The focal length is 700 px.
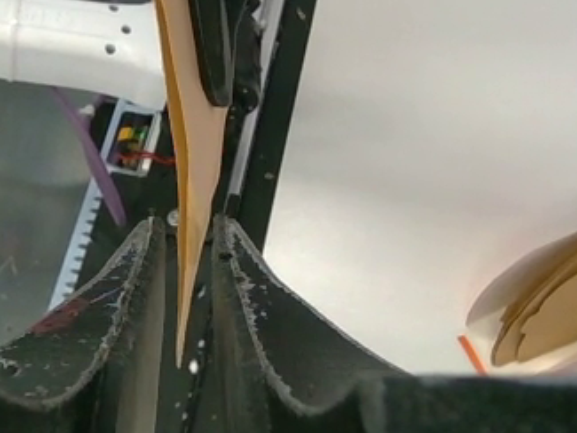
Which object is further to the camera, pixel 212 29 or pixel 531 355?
pixel 531 355

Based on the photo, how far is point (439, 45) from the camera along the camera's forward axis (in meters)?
0.66

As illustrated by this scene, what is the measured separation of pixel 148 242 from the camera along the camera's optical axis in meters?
0.13

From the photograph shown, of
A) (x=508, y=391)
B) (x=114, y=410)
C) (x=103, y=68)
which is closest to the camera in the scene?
(x=508, y=391)

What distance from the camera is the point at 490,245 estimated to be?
0.59 metres

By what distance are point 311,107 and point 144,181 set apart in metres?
0.17

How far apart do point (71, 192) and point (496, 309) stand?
13.84 inches

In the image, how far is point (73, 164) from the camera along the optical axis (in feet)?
1.97

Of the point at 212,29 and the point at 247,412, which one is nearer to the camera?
the point at 247,412

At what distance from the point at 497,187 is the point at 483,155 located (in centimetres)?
3.1

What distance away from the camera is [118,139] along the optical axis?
0.61 m

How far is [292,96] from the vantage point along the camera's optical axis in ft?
2.09

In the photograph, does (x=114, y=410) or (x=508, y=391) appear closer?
(x=508, y=391)

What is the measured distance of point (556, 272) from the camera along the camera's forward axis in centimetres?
49.5

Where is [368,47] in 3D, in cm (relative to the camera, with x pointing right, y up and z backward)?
(7.4, 16.0, -65.5)

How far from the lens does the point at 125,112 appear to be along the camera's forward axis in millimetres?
618

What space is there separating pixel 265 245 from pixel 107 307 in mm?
489

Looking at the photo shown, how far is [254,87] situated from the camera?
487 millimetres

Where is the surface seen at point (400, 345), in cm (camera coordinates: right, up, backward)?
(8.4, -9.7, -55.9)

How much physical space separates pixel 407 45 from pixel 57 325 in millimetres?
611

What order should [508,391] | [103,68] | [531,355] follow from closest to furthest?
[508,391] < [103,68] < [531,355]

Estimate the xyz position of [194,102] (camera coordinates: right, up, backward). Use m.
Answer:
(-0.025, 0.030, -0.181)

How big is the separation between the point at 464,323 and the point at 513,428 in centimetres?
55.0
